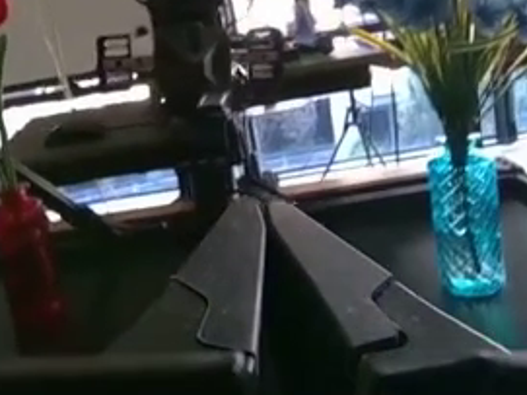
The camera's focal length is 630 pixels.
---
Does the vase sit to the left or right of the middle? right
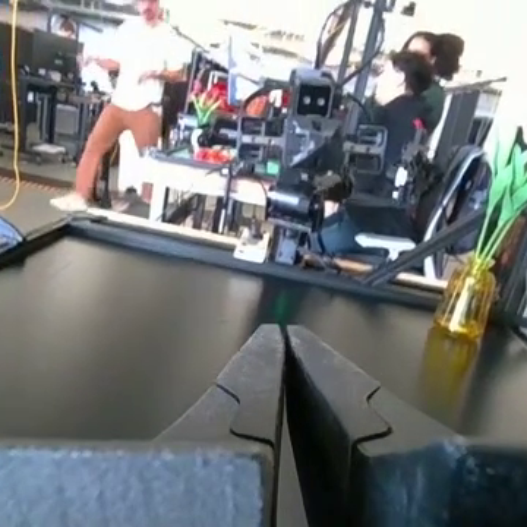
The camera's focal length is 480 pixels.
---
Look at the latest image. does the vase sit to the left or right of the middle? right
